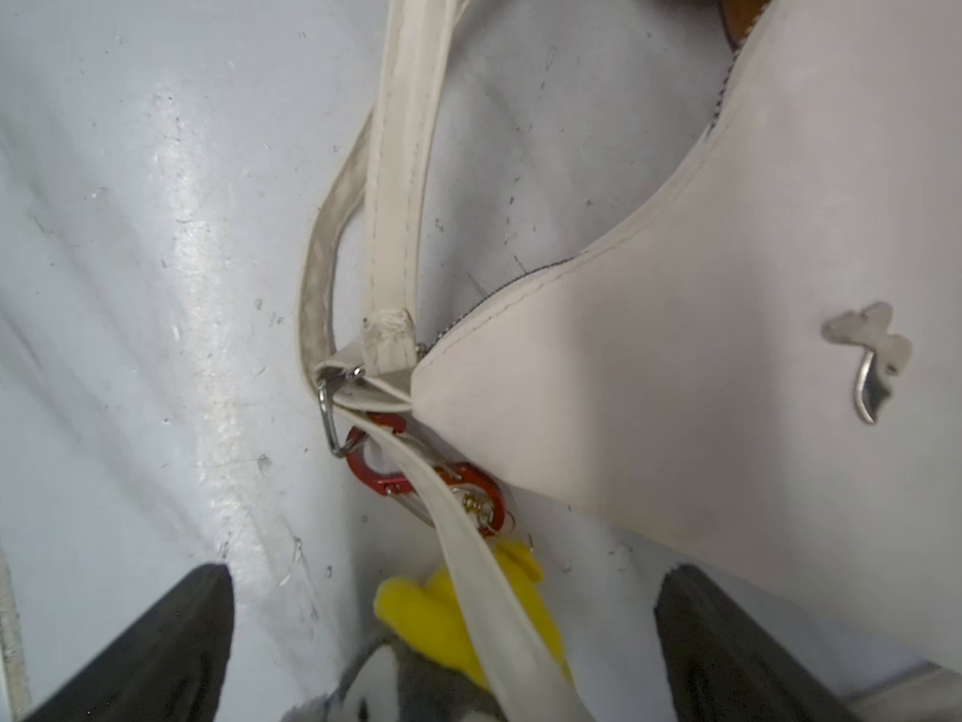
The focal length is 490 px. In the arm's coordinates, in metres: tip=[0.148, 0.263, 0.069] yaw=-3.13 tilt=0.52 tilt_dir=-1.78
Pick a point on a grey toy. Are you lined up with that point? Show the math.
Grey toy: at (409, 706)
Going straight down, the gripper lands at: (427, 501)
Error right in the image: about -0.006 m
Error up in the image: about -0.025 m
Image right, in the arm's axes = (cos(yaw), sin(yaw)) = (cos(-3.13), sin(-3.13)) = (-1.000, -0.012)
Image up, in the arm's axes = (-sin(yaw), cos(yaw)) = (0.012, -1.000)
Move = error right * image right + error up * image up = -0.006 * (-1.000, -0.012) + (-0.025) * (0.012, -1.000) = (0.006, 0.025) m
Target = tip + move = (0.148, 0.263) + (0.006, 0.025) = (0.154, 0.288) m
Length of the move = sqrt(0.006^2 + 0.025^2) = 0.026 m
Lined up (within 0.02 m)? 0.026 >= 0.02, so no
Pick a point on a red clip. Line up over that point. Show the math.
Red clip: at (373, 467)
Going straight down, the gripper lands at: (427, 501)
Error right in the image: about -0.016 m
Error up in the image: about 0.008 m
Image right, in the arm's axes = (cos(yaw), sin(yaw)) = (cos(-3.13), sin(-3.13)) = (-1.000, -0.012)
Image up, in the arm's axes = (-sin(yaw), cos(yaw)) = (0.012, -1.000)
Move = error right * image right + error up * image up = -0.016 * (-1.000, -0.012) + 0.008 * (0.012, -1.000) = (0.016, -0.008) m
Target = tip + move = (0.148, 0.263) + (0.016, -0.008) = (0.164, 0.255) m
Length of the move = sqrt(0.016^2 + (-0.008)^2) = 0.018 m
Lined up before moving (within 0.02 m)? 0.018 < 0.02, so yes
